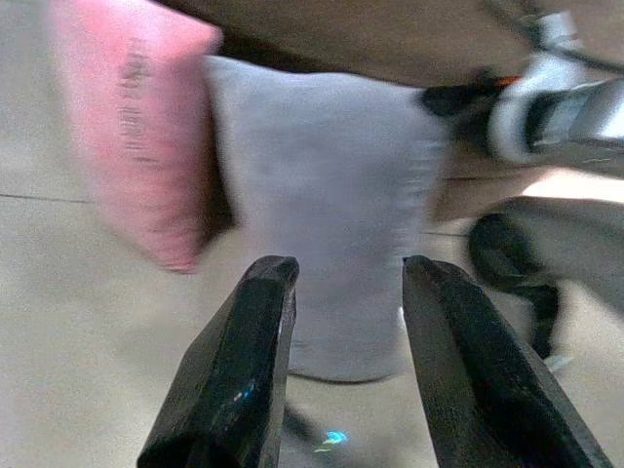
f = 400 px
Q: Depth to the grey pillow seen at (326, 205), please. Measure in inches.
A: 15 inches.
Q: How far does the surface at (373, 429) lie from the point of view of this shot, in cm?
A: 54 centimetres.
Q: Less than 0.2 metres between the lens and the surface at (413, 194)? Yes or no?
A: No.
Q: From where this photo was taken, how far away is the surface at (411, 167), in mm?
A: 374 millimetres.
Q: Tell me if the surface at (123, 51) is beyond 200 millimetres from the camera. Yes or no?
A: Yes.
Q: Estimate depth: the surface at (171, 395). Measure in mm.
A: 61 millimetres.
